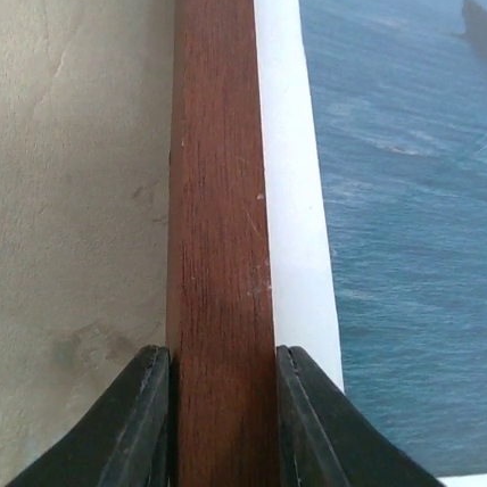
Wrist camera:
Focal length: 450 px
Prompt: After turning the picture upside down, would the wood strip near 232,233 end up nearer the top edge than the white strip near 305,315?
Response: no

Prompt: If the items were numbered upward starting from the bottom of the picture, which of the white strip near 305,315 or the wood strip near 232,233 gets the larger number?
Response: the wood strip

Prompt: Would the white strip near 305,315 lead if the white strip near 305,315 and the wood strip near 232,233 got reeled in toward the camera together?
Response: no

